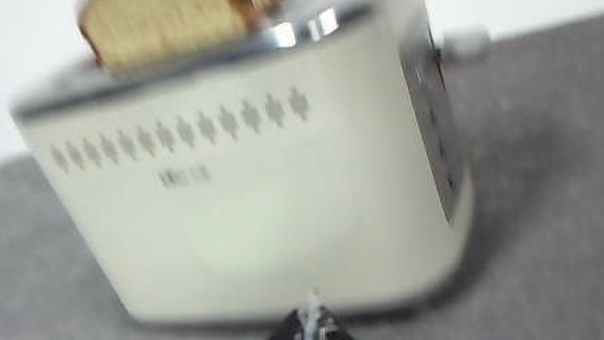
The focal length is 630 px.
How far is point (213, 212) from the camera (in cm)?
36.0
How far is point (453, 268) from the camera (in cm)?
37.0
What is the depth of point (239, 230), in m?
0.363
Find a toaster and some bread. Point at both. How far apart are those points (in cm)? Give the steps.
Toaster: at (275, 165), depth ≈ 33.2 cm
Bread: at (175, 3), depth ≈ 33.4 cm
Difference in the image plane ≈ 10.0 cm
Depth difference = 33.4 - 33.2 = 0.2 cm
Total distance = √(difference in the image plane² + depth difference²) = √(10.0² + 0.2²) = 10.0 cm
